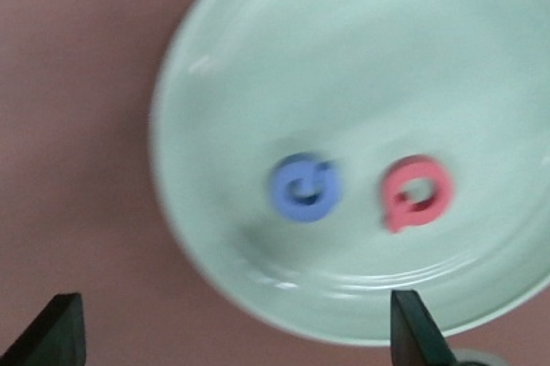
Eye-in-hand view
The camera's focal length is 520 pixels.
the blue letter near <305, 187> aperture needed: 3.1 centimetres
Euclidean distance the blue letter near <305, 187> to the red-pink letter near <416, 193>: 5.3 centimetres
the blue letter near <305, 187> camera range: 23.3 centimetres
